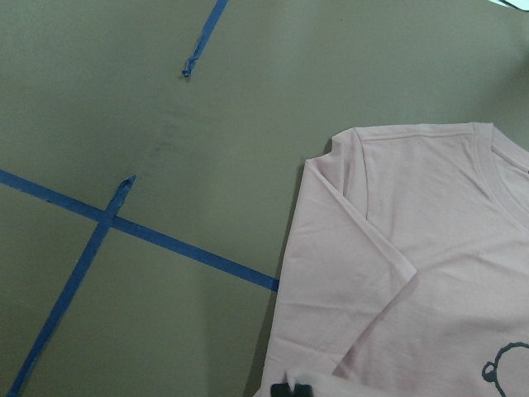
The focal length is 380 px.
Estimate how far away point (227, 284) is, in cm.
31.5
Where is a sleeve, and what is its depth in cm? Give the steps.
Position in the image: (342, 272)
Edge pixels: (283, 258), (406, 284)
Apparent span = √((406 − 283)² + (284 − 258)²) = 126 px
Physical span ≈ 11.1 cm
Distance from the camera = focal length × physical span / apparent span = 380 × 11.1 / 126 = 33.5 cm
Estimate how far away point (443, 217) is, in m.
0.364
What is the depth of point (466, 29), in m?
0.440
